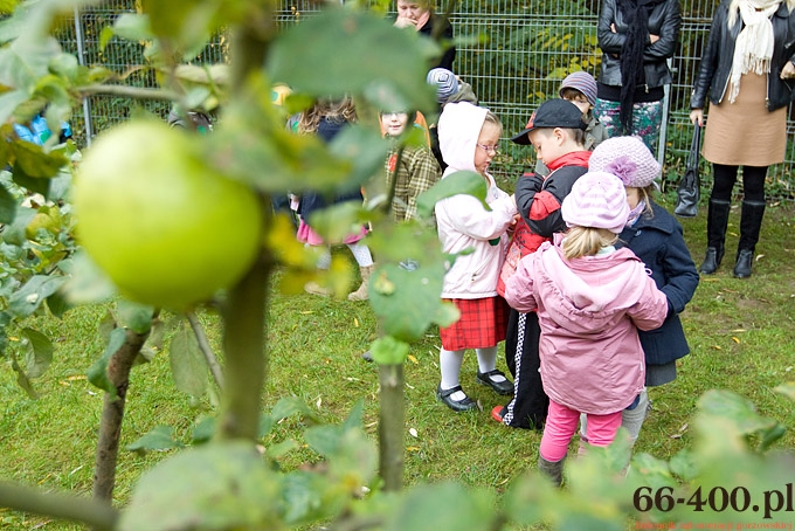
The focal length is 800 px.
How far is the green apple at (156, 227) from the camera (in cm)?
38.1
